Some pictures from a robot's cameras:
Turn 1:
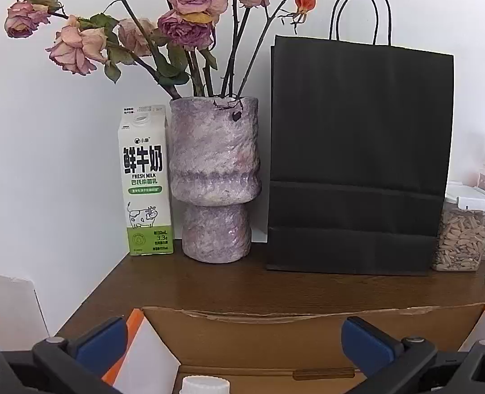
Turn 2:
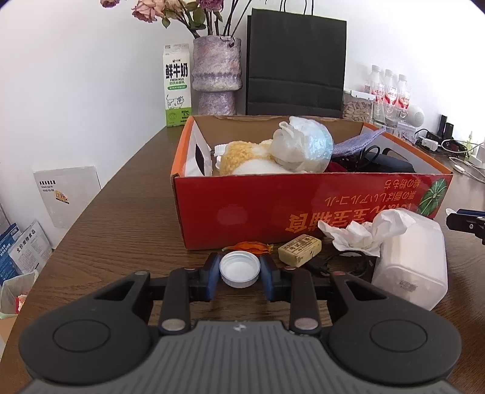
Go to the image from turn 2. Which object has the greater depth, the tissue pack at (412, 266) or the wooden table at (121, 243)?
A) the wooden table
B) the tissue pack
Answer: A) the wooden table
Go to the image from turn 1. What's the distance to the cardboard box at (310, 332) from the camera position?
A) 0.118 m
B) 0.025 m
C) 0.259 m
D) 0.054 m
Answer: C) 0.259 m
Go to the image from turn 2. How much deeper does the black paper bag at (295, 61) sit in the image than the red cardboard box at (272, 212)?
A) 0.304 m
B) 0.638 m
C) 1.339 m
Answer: A) 0.304 m
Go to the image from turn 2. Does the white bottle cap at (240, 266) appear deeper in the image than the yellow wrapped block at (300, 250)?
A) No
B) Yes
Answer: A) No
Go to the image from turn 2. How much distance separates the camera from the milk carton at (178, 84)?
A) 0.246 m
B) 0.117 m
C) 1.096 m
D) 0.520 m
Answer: D) 0.520 m
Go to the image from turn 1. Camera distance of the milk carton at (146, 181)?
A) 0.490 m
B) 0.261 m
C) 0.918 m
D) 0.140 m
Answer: A) 0.490 m
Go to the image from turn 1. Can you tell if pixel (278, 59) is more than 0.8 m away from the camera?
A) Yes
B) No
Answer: B) No
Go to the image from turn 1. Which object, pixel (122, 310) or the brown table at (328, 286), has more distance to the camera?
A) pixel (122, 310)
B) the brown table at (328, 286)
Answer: B) the brown table at (328, 286)
